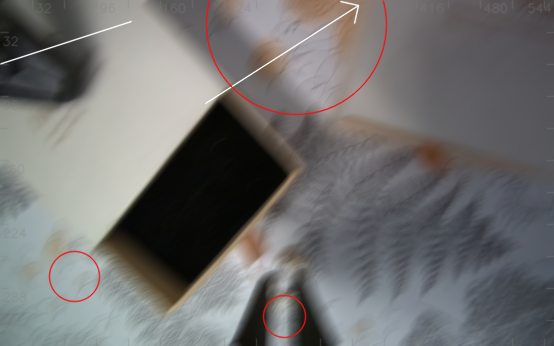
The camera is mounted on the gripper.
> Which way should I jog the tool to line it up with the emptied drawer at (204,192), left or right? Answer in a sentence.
The emptied drawer at (204,192) lies to the gripper's left.
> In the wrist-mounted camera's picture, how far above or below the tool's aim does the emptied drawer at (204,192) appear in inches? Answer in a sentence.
To line the gripper up with the emptied drawer at (204,192) in its own frame, it must move 1.5 inches up.
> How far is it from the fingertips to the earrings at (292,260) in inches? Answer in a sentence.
The straight-line distance between the gripper tips and the earrings at (292,260) is 1.0 inches.
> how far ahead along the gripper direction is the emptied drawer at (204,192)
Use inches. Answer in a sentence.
To be level with the emptied drawer at (204,192), the gripper must still advance 0.8 inches.
